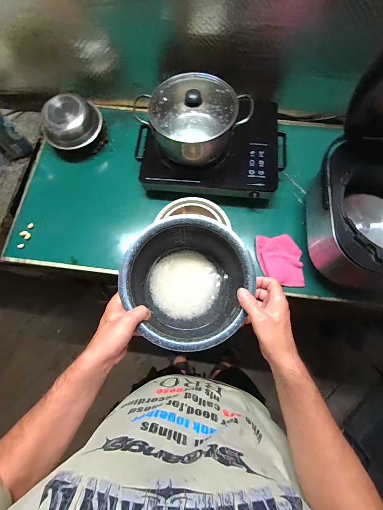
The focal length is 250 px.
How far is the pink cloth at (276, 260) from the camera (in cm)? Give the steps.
Opposite edges: (285, 234), (285, 286)
Real size ~ 14.6 cm
Size in pixels = 286 - 234 = 52 px
Depth = focal length * real size / size in pixels = 250 * 14.6 / 52 = 70.2 cm
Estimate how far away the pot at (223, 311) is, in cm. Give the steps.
Opposite edges: (118, 283), (255, 283)
Real size ~ 26.6 cm
Size in pixels = 255 - 118 = 137 px
Depth = focal length * real size / size in pixels = 250 * 26.6 / 137 = 48.5 cm
